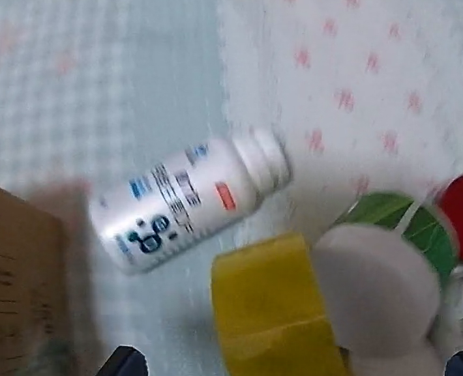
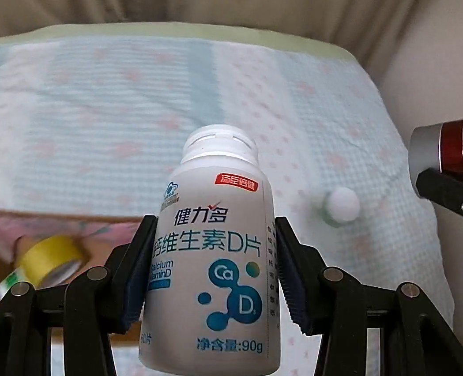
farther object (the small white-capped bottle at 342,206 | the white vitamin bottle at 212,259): The small white-capped bottle.
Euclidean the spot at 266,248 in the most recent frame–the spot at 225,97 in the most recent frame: 530 millimetres.
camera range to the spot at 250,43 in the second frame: 677 millimetres.
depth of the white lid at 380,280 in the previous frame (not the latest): 147 millimetres.
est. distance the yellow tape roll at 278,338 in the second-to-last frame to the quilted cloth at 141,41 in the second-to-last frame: 237 millimetres.
